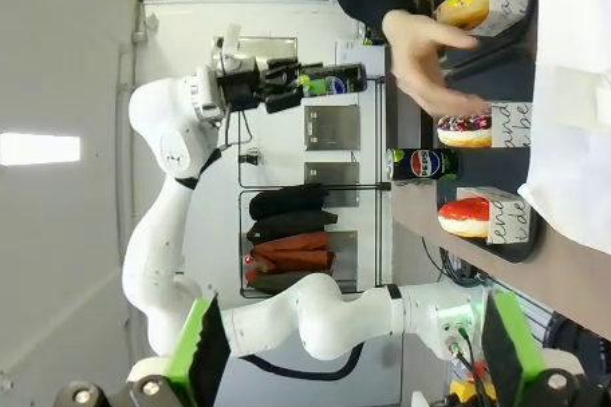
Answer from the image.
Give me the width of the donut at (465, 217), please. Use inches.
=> 2 inches.
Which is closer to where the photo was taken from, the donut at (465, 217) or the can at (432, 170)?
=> The donut.
